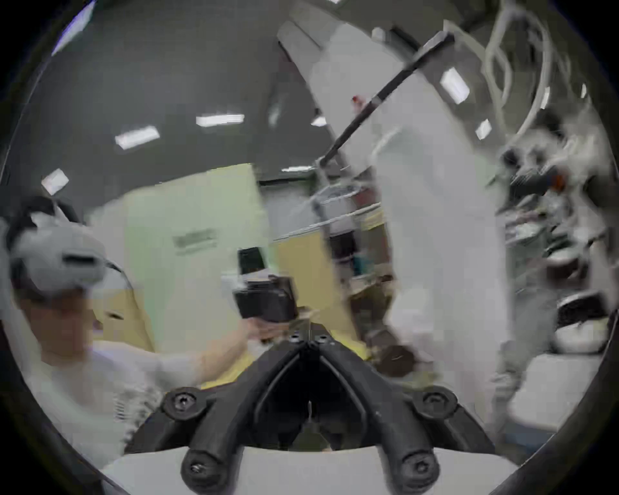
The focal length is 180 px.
Question: What distance separates the spot at (277, 300) from the camera?
Answer: 0.19 metres.

Question: Which is closer to the camera if you compare the spot at (151, 209) and the spot at (311, 125)?
Answer: The spot at (151, 209).

Question: For this image, determine the depth of the spot at (208, 241).
Answer: 1.21 metres.

Question: What's the as-the-crow-flies distance from the spot at (165, 226) to the spot at (311, 125)?
Answer: 5.11 metres.

Question: Of the two, the spot at (165, 226) and the spot at (188, 135), which is closest to the camera?
Answer: The spot at (165, 226).

Question: the camera and the spot at (194, 199) more than 2 metres apart? Answer yes or no.
Answer: No.

